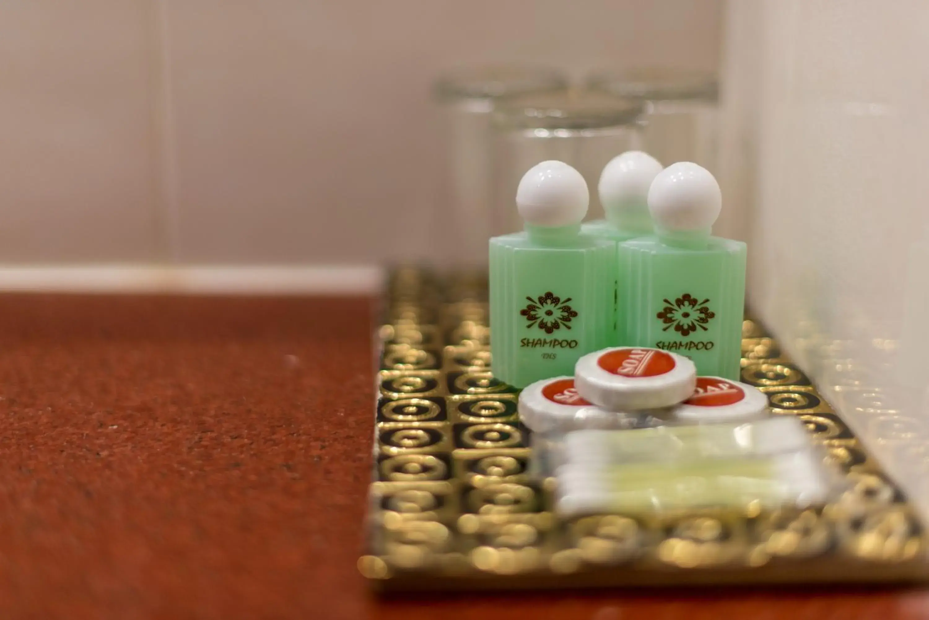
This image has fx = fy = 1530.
longest extent of the shampoo bottle with floral logo at (549, 281) ... 0.07 m
longest extent of the clear drinking glass at (477, 146) ... 0.09 m
the shampoo bottle with floral logo at (549, 281) aperture needed ... 0.04 m
the shampoo bottle with floral logo at (549, 281) depth ... 0.51 m
estimated depth of the clear drinking glass at (477, 146) ... 0.68 m
distance from the red soap label at (636, 363) to the shampoo bottle with floral logo at (549, 281) ... 0.05 m
